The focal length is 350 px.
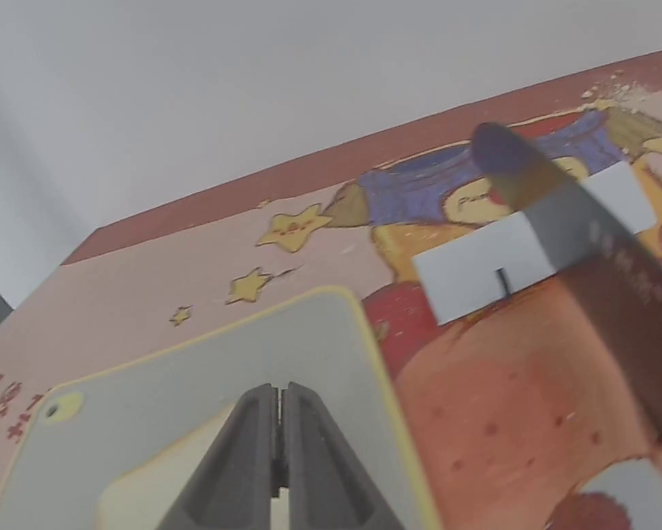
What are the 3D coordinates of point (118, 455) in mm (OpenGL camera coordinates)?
(-110, -108, -163)

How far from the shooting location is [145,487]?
14.3 centimetres

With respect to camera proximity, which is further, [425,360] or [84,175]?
[84,175]

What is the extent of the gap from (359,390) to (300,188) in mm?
243

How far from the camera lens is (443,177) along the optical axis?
0.866ft

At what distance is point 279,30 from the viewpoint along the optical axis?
1.077 feet

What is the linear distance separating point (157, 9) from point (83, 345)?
386 mm

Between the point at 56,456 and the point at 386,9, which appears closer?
the point at 56,456

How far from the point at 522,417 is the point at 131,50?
0.523 m

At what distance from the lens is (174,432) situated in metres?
0.167

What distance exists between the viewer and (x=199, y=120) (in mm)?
416

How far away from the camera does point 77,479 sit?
0.512ft

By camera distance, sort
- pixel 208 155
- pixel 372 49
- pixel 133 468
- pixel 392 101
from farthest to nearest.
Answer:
pixel 208 155 → pixel 392 101 → pixel 372 49 → pixel 133 468

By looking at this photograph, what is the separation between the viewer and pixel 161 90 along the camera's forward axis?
393mm

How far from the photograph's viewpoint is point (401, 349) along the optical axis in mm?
166

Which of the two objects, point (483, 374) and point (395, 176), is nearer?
point (483, 374)

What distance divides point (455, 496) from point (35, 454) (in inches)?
9.85

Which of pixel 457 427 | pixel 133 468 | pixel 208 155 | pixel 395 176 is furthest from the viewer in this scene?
pixel 208 155

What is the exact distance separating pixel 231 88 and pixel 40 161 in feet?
1.476

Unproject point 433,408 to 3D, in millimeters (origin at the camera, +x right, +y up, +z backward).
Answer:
(41, -57, -138)

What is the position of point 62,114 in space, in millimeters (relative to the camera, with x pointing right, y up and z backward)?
(-432, 234, -437)

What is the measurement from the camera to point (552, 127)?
251 mm

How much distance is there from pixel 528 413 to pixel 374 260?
126mm
